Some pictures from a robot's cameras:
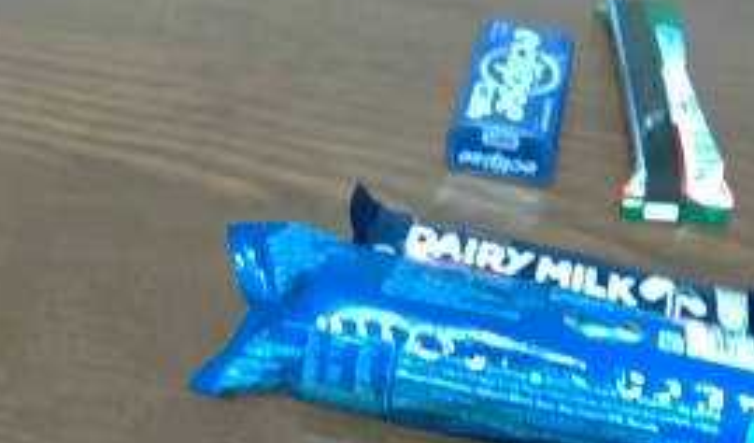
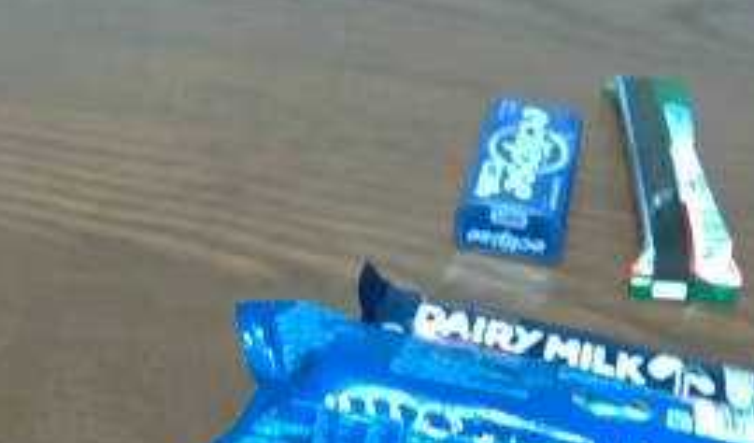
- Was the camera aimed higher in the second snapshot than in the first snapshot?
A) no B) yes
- B
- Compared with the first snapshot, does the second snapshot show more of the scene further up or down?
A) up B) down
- A
